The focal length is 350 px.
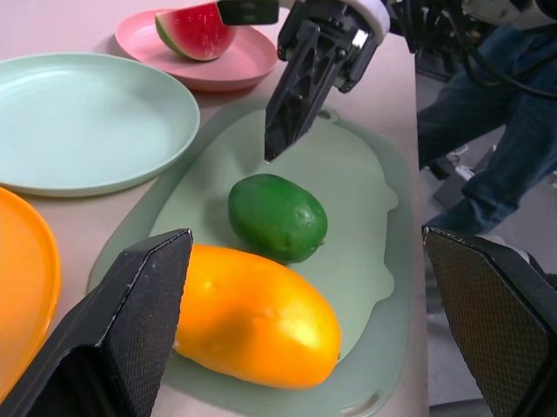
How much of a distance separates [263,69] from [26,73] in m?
0.22

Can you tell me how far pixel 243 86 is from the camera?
334 millimetres

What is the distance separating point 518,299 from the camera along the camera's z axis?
0.206 feet

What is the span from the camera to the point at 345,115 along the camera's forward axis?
34.5 cm

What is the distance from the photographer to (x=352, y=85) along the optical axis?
24.2 cm

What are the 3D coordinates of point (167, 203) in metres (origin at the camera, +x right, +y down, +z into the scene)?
(-0.073, -0.005, 0.225)

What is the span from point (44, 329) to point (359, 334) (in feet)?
0.50

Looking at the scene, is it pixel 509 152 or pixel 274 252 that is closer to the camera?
pixel 274 252

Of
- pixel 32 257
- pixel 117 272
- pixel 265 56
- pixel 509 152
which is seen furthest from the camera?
pixel 509 152

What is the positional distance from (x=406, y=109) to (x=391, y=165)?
124mm

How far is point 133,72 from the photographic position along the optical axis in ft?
1.00

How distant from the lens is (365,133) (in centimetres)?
33.0

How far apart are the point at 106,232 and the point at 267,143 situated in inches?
4.42

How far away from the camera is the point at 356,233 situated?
0.772 feet

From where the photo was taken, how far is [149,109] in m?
0.29

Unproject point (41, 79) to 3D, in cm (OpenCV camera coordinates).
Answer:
(-20.2, -11.3, 28.6)

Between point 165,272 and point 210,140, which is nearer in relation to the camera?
point 165,272
